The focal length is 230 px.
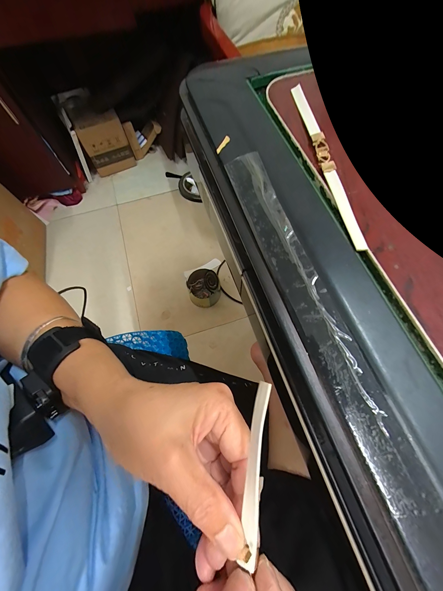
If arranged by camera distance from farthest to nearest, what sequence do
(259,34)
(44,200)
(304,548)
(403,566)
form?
(44,200), (259,34), (304,548), (403,566)

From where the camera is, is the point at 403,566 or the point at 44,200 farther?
the point at 44,200

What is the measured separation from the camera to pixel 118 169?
1217 mm

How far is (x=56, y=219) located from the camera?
1130 millimetres

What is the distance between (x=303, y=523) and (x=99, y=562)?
0.614ft

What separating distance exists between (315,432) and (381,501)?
0.049 metres

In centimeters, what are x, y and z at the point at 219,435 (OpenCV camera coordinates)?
(-0.1, 9.1, 15.0)

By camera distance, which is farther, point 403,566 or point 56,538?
point 56,538

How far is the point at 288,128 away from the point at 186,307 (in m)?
0.775

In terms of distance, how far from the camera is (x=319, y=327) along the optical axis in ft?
0.553

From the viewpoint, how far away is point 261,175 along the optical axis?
0.218 metres

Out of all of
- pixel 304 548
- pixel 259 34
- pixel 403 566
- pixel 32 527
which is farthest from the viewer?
pixel 259 34

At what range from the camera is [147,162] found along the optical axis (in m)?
1.244

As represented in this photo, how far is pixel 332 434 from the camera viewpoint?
0.152m

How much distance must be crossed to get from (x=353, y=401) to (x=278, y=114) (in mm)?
292

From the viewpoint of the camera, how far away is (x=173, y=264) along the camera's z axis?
3.409ft

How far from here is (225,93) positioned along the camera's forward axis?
25.9cm

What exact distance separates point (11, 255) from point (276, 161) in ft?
0.957

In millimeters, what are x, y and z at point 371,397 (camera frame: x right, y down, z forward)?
(97, 66, 148)

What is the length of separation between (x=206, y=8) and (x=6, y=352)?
1028 mm

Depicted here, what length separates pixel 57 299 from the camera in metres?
0.226

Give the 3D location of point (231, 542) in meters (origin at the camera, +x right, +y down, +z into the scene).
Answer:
(0.006, 0.135, 0.126)

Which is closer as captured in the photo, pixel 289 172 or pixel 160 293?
pixel 289 172
